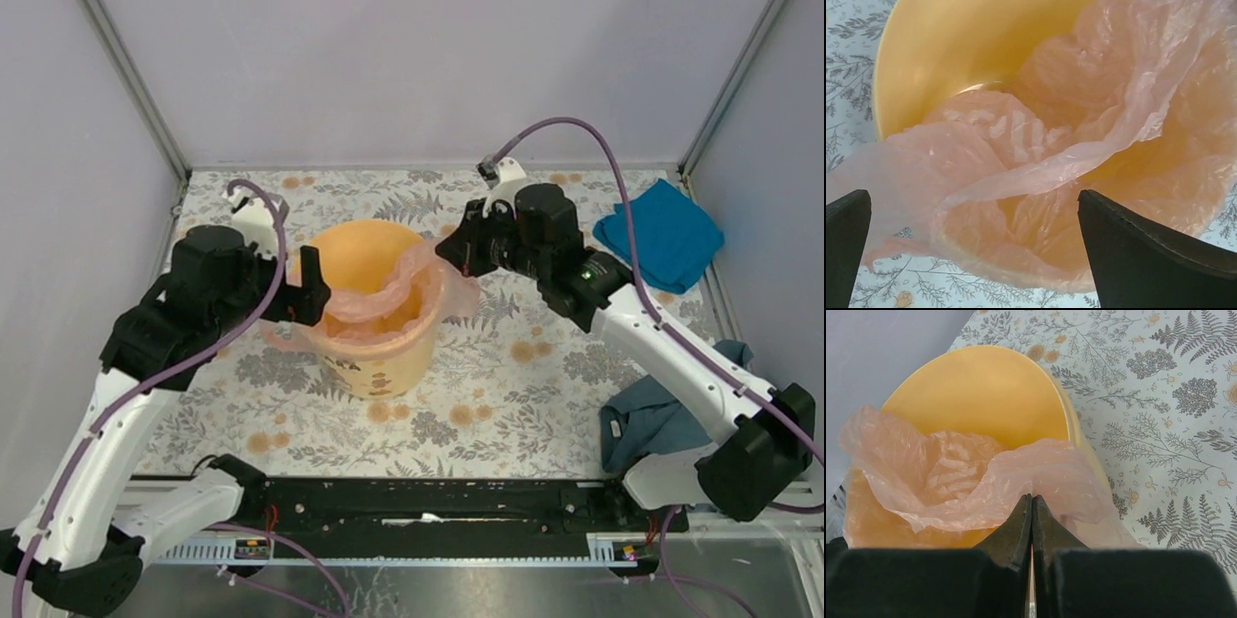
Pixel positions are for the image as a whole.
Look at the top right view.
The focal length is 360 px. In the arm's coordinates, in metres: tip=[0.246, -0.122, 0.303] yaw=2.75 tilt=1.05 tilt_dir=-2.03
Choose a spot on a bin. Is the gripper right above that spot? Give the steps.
Bin: pixel (960, 20)
Going straight down, the gripper lands at: (966, 197)
Error right in the image ≈ -0.001 m
Error up in the image ≈ 0.135 m
Image right, in the arm's axes = (cos(yaw), sin(yaw)) = (cos(2.75), sin(2.75)) = (-0.924, 0.382)
Image up, in the arm's axes = (-sin(yaw), cos(yaw)) = (-0.382, -0.924)
Move = error right * image right + error up * image up = -0.001 * (-0.924, 0.382) + 0.135 * (-0.382, -0.924) = (-0.051, -0.125) m
New position = tip + move = (0.246, -0.122) + (-0.051, -0.125) = (0.195, -0.247) m
Length of the move = sqrt((-0.051)^2 + (-0.125)^2) = 0.135 m
Lined up (within 0.02 m)? 0.135 >= 0.02, so no
